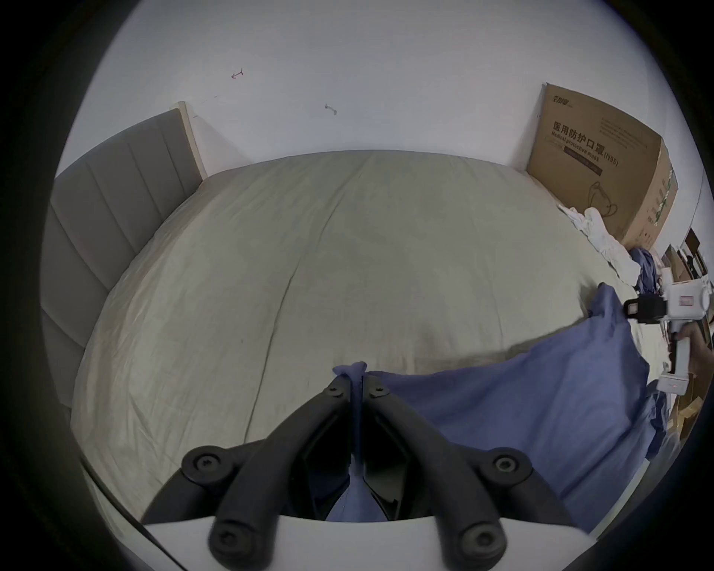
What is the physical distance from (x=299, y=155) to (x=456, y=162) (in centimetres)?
58.0

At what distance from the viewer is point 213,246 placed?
13.42 inches

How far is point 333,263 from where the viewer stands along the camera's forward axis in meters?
0.297

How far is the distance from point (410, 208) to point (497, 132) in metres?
0.738

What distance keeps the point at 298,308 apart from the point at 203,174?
2.940 ft

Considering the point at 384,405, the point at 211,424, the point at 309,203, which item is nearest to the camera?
the point at 384,405

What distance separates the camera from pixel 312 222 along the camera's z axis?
0.365 m

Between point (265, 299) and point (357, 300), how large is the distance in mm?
121

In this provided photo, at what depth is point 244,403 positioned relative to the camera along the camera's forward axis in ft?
0.576

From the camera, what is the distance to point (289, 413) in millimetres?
173

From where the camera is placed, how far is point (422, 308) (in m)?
0.246

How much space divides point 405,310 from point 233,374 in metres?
0.212

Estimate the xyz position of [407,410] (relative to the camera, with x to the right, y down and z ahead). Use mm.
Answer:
(20, 49, 72)

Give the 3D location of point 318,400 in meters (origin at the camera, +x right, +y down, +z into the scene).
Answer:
(-0.016, 0.048, 0.080)

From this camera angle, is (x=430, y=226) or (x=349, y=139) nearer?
(x=430, y=226)

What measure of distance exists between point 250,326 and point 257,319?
13 millimetres

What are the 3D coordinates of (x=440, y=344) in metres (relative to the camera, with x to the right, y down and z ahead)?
(0.091, 0.065, 0.217)

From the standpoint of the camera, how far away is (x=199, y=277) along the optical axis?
289 millimetres

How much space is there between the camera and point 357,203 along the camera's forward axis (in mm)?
406

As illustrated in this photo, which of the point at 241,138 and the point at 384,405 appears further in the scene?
the point at 241,138

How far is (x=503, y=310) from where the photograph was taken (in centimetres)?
23.9

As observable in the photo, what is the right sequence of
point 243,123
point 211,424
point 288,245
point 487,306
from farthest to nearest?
point 243,123 > point 288,245 > point 487,306 > point 211,424

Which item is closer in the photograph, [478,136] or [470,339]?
[470,339]
